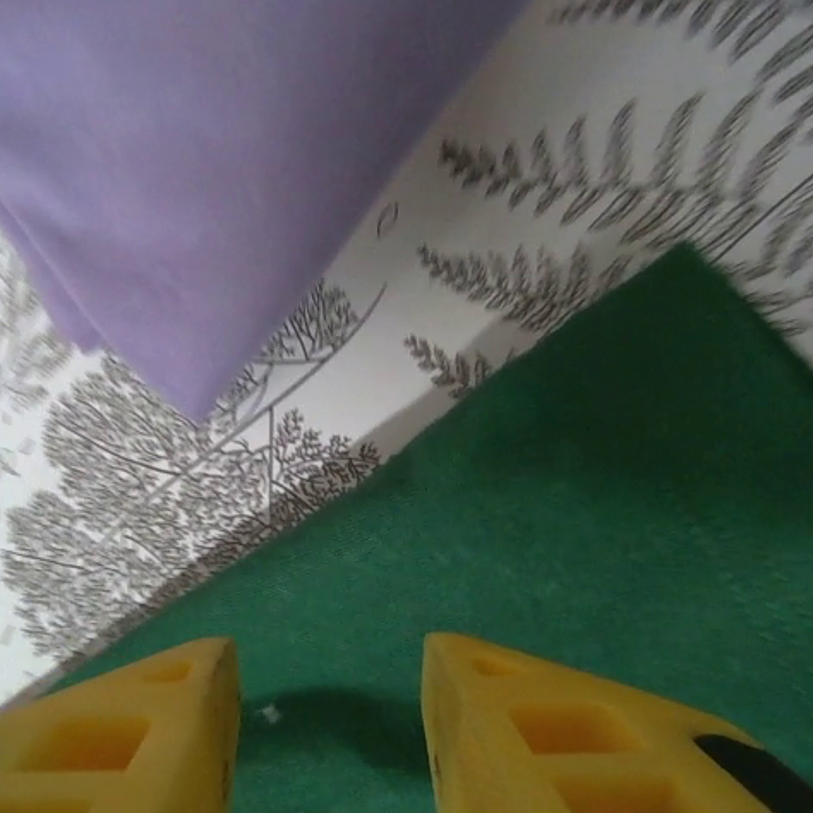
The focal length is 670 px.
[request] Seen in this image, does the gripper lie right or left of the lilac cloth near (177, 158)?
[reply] Right.
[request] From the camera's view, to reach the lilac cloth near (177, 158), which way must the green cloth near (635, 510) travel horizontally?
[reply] Left.
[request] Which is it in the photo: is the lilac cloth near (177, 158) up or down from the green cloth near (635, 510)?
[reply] Up.
